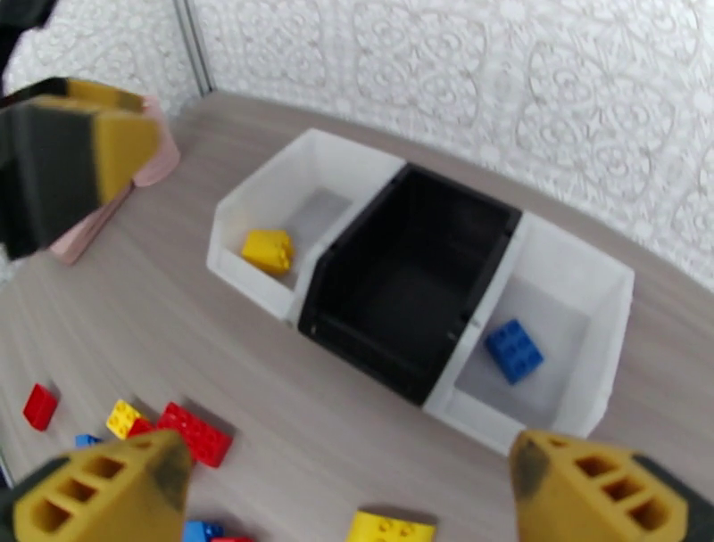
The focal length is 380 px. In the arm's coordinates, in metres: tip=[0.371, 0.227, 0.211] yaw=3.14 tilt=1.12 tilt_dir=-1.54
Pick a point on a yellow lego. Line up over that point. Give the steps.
Yellow lego: pixel (370, 528)
Spot straight below the gripper: (379, 493)
Gap right in the picture ≈ -0.007 m
Gap up in the picture ≈ -0.028 m
Picture right, in the arm's axes = (cos(yaw), sin(yaw)) = (cos(3.14), sin(3.14)) = (-1.000, 0.002)
Picture up, in the arm's axes = (-sin(yaw), cos(yaw)) = (-0.002, -1.000)
Move = gap right × picture right + gap up × picture up = -0.007 × (-1.000, 0.002) + (-0.028) × (-0.002, -1.000) = (0.007, 0.028) m
Target = tip + move = (0.371, 0.227) + (0.007, 0.028) = (0.378, 0.255) m
Length of the move = √(0.007² + 0.028²) = 0.029 m
Lined up already (within 0.02 m)? 0.029 ≥ 0.02, so no
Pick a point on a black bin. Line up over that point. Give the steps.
Black bin: pixel (397, 289)
Spot straight below the gripper: (379, 493)
Gap right in the picture ≈ 0.024 m
Gap up in the picture ≈ 0.186 m
Picture right, in the arm's axes = (cos(yaw), sin(yaw)) = (cos(3.14), sin(3.14)) = (-1.000, 0.002)
Picture up, in the arm's axes = (-sin(yaw), cos(yaw)) = (-0.002, -1.000)
Move = gap right × picture right + gap up × picture up = 0.024 × (-1.000, 0.002) + 0.186 × (-0.002, -1.000) = (-0.024, -0.186) m
Target = tip + move = (0.371, 0.227) + (-0.024, -0.186) = (0.347, 0.041) m
Length of the move = √((-0.024)² + (-0.186)²) = 0.188 m
Lined up already (within 0.02 m)? 0.188 ≥ 0.02, so no
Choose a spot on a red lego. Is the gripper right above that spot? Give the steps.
Red lego: pixel (206, 443)
Spot straight below the gripper: (379, 493)
Gap right in the picture ≈ -0.138 m
Gap up in the picture ≈ 0.034 m
Picture right, in the arm's axes = (cos(yaw), sin(yaw)) = (cos(3.14), sin(3.14)) = (-1.000, 0.002)
Picture up, in the arm's axes = (-sin(yaw), cos(yaw)) = (-0.002, -1.000)
Move = gap right × picture right + gap up × picture up = -0.138 × (-1.000, 0.002) + 0.034 × (-0.002, -1.000) = (0.138, -0.034) m
Target = tip + move = (0.371, 0.227) + (0.138, -0.034) = (0.509, 0.193) m
Length of the move = √(0.138² + (-0.034)²) = 0.142 m
Lined up (within 0.02 m)? 0.142 ≥ 0.02, so no
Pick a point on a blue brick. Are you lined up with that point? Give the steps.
Blue brick: pixel (509, 343)
Spot straight below the gripper: (379, 493)
Gap right in the picture ≈ 0.113 m
Gap up in the picture ≈ 0.111 m
Picture right, in the arm's axes = (cos(yaw), sin(yaw)) = (cos(3.14), sin(3.14)) = (-1.000, 0.002)
Picture up, in the arm's axes = (-sin(yaw), cos(yaw)) = (-0.002, -1.000)
Move = gap right × picture right + gap up × picture up = 0.113 × (-1.000, 0.002) + 0.111 × (-0.002, -1.000) = (-0.113, -0.111) m
Target = tip + move = (0.371, 0.227) + (-0.113, -0.111) = (0.258, 0.116) m
Length of the move = √((-0.113)² + (-0.111)²) = 0.158 m
Lined up (within 0.02 m)? 0.158 ≥ 0.02, so no
